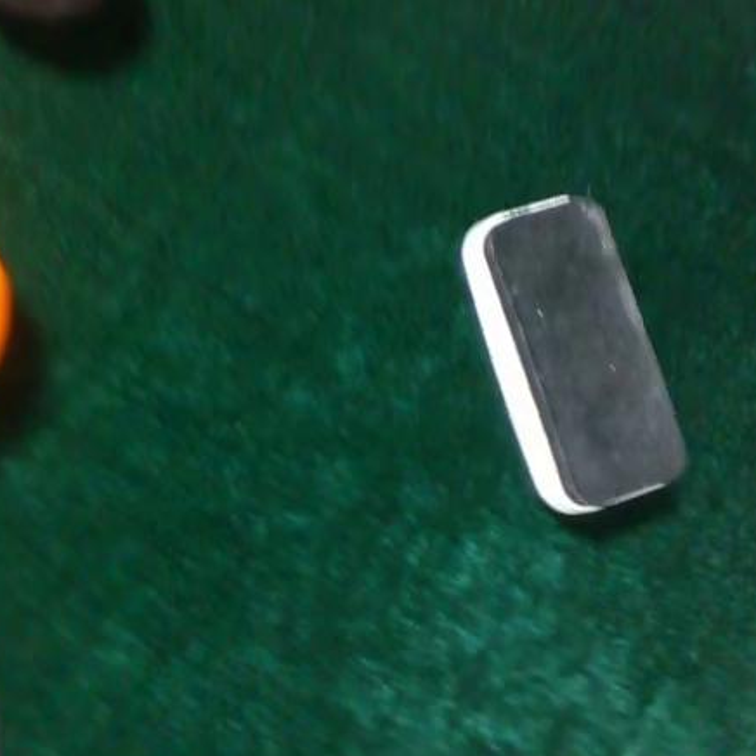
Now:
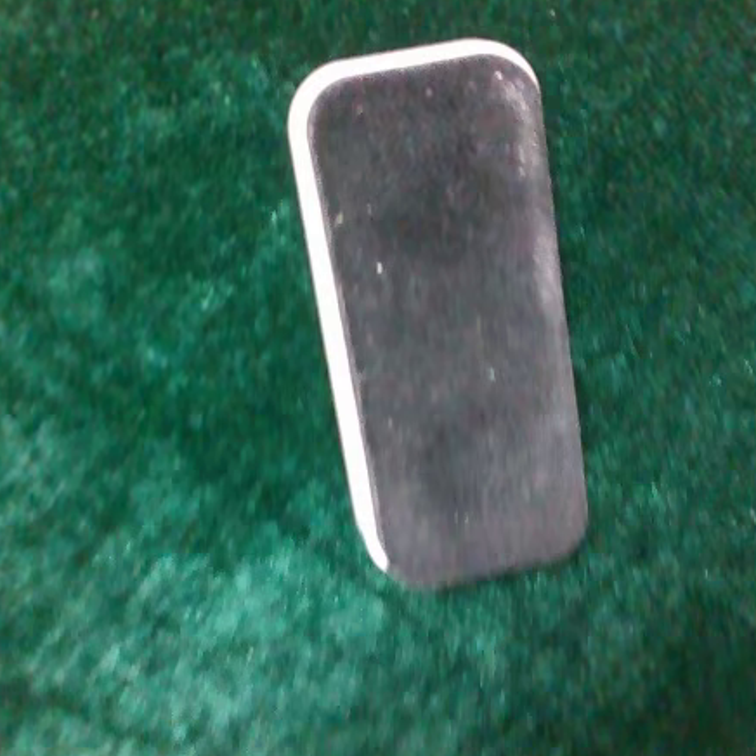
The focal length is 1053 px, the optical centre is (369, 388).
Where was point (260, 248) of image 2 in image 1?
[453, 334]
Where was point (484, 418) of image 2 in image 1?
[614, 394]
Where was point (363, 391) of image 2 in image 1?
[542, 384]
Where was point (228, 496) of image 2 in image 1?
[454, 491]
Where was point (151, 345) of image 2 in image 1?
[397, 397]
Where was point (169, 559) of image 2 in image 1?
[423, 537]
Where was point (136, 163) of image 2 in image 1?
[378, 292]
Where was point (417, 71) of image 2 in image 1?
[540, 212]
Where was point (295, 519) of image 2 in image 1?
[497, 502]
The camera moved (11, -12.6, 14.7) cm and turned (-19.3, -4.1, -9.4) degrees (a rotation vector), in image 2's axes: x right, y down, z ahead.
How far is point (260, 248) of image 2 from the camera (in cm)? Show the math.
In image 1: (453, 334)
Lens distortion: small
With the camera's turn undone = (453, 334) rotated by (19.3, 4.1, 9.4) degrees = (579, -20)
Parallax in x = 579 − 260 = 319 px
Pixels from centre = 579 − 369 = 210 px
Depth = (focal length × move right − pixels from centre × move ahead) / parallax = (1053 × 11 − 210 × 14.7) / 319 = (11583 − 3087) / 319 = 8496 / 319 = 26.6 cm
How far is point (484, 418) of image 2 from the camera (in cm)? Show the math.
In image 1: (614, 394)
Lens distortion: small
With the camera's turn undone = (614, 394) rotated by (19.3, 4.1, 9.4) degrees = (736, 75)
Parallax in y = 75 − 418 = -343 px
Pixels from centre = 75 − 388 = -313 px
Depth = (focal length × move down − pixels from centre × move ahead) / parallax = (1053 × (-12.6) − (-313) × 14.7) / (-343) = (-13267.8 − (-4601.1)) / (-343) = -8666.7 / (-343) = 25.3 cm
